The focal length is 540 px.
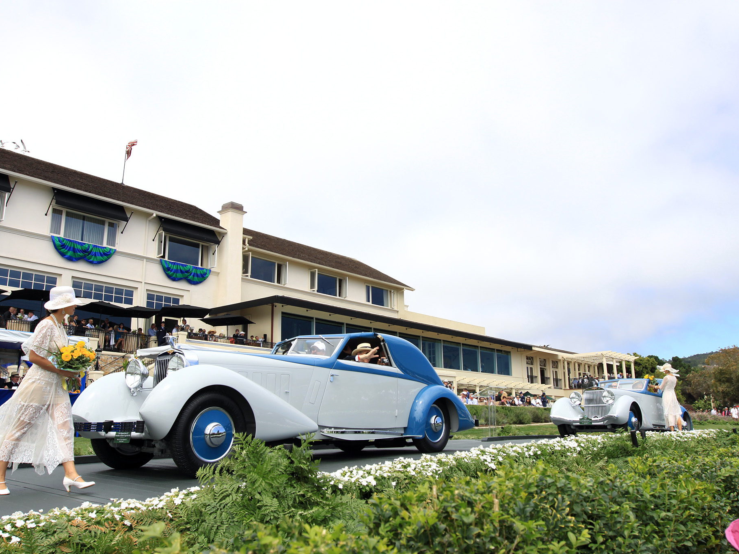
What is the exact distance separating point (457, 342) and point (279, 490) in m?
37.3

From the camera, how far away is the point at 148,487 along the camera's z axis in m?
5.39

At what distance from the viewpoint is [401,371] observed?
8.64 m

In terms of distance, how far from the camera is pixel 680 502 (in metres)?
2.88

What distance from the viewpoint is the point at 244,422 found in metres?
6.06

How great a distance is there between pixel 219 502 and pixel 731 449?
17.7 feet

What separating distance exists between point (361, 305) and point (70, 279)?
18280mm

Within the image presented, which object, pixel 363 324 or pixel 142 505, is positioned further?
pixel 363 324

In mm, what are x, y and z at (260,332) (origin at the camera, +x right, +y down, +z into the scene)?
(-5822, 2968, 28743)

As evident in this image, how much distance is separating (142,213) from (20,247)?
5834mm

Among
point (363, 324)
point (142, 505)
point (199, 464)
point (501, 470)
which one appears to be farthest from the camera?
point (363, 324)

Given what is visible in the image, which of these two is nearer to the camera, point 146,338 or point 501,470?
point 501,470

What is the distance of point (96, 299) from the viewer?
2367 centimetres

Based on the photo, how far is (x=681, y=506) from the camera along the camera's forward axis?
2.85 metres

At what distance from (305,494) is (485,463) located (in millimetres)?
2239

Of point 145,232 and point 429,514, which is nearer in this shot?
point 429,514

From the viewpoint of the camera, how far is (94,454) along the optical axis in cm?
833

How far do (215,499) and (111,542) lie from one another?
555 millimetres

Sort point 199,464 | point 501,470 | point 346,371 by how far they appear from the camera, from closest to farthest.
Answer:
point 501,470 < point 199,464 < point 346,371

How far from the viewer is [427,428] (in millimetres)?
8604

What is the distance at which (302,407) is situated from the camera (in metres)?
6.93

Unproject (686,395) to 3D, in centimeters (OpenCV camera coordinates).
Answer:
(4543, 1702, 7767)

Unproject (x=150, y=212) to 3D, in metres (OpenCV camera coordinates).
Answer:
(-10.68, -3.15, 26.27)
